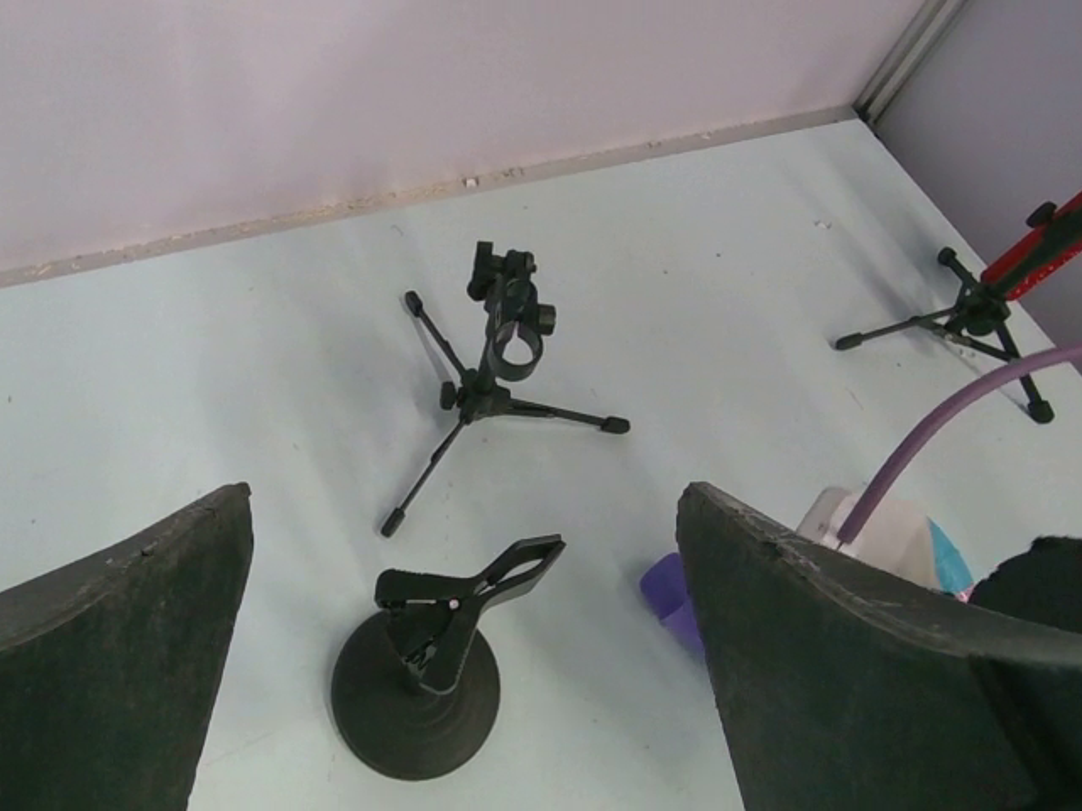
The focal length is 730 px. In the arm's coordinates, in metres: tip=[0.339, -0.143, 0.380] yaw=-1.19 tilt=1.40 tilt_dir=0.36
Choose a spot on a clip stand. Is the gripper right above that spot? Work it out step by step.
Clip stand: at (448, 683)
Going straight down, the gripper lands at: (420, 655)
Error right in the picture: about 0.011 m
Error up in the picture: about -0.011 m
Picture right, in the arm's axes = (cos(yaw), sin(yaw)) = (cos(-1.19), sin(-1.19)) = (0.372, -0.928)
Picture up, in the arm's axes = (-sin(yaw), cos(yaw)) = (0.928, 0.372)
Move = error right * picture right + error up * picture up = 0.011 * (0.372, -0.928) + (-0.011) * (0.928, 0.372) = (-0.006, -0.014) m
Target = tip + move = (0.339, -0.143) + (-0.006, -0.014) = (0.333, -0.157) m
Length of the move = sqrt((-0.006)^2 + (-0.014)^2) = 0.015 m
Lined up (within 0.02 m)? 0.015 < 0.02, so yes
